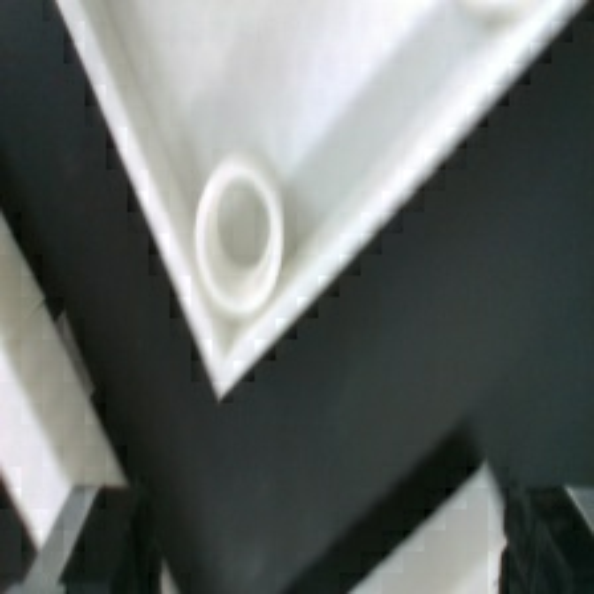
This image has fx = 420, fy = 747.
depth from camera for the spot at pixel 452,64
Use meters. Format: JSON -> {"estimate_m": 0.178}
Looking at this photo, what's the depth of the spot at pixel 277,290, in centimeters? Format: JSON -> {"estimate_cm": 18.3}
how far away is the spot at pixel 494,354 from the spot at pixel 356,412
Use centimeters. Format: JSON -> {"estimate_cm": 6.8}
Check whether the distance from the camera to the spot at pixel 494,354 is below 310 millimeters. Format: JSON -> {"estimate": true}
